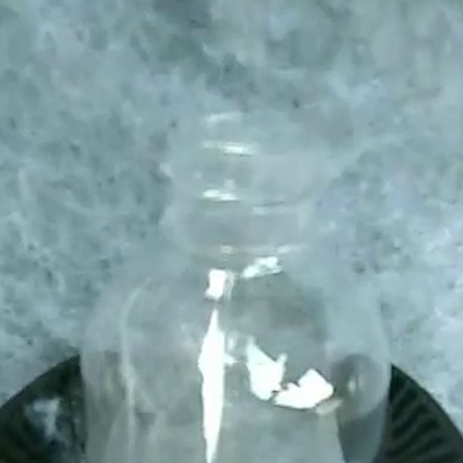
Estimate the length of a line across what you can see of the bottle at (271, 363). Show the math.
Real size ≈ 4.7 cm
Edges: (82, 363), (388, 363)
Size in pixels = 388 - 82 = 306 px
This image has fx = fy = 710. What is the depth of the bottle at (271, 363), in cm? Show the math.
Distance from the camera = focal length * real size / size in pixels = 710 * 4.7 / 306 = 10.9 cm
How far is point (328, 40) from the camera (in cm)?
9.3
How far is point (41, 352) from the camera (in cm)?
11.9
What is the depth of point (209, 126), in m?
0.10
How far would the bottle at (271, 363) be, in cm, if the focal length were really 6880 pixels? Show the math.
Distance from the camera = focal length * real size / size in pixels = 6880 * 4.7 / 306 = 105.7 cm
